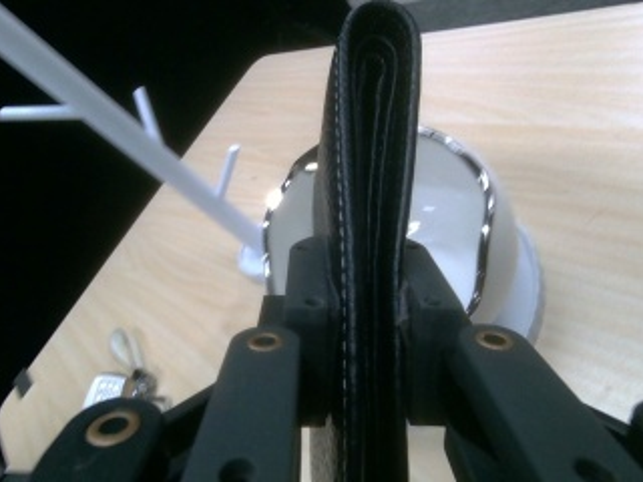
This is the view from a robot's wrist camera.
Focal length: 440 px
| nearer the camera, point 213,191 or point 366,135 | point 366,135 |
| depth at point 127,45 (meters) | 0.79 |
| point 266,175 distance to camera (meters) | 0.47 |
